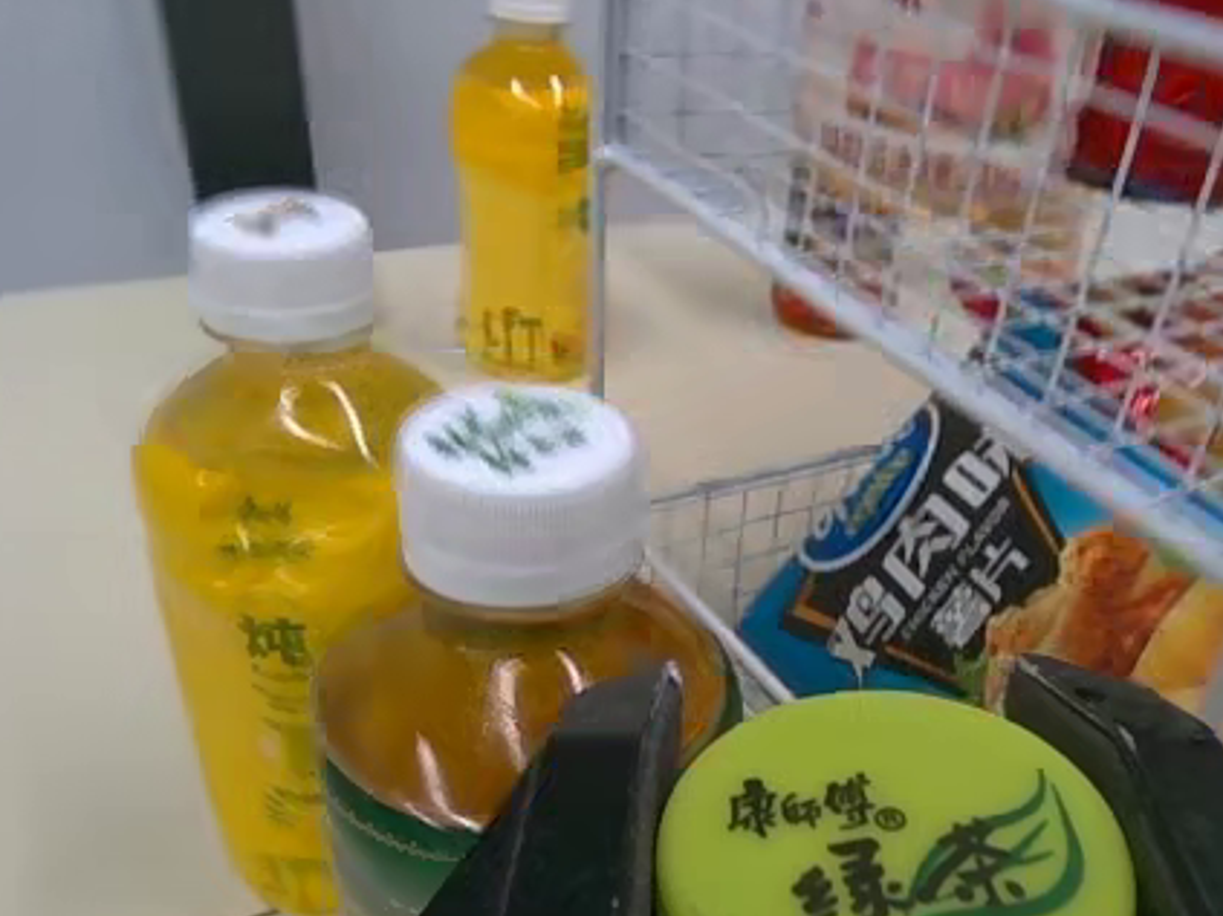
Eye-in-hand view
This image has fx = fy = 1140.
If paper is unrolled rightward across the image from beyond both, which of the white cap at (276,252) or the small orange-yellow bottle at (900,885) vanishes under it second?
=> The small orange-yellow bottle
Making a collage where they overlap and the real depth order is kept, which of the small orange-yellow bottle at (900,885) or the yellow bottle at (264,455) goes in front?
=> The small orange-yellow bottle
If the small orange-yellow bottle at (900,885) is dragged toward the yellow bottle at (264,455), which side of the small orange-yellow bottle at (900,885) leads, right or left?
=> Left
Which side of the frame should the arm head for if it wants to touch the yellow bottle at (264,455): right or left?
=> Left
